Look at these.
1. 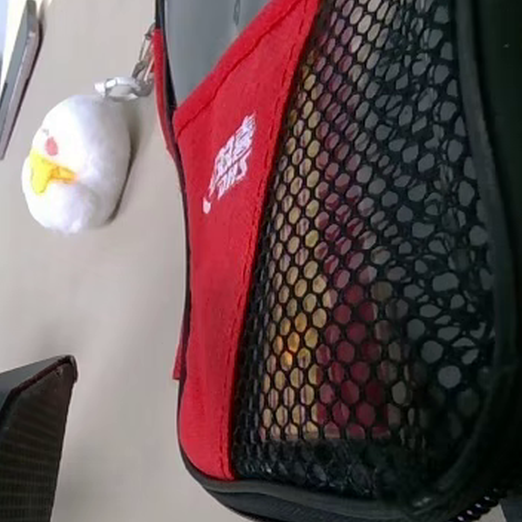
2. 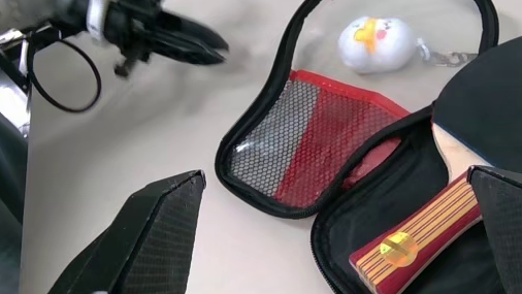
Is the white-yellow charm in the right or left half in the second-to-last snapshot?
left

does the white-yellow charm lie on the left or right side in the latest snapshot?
right

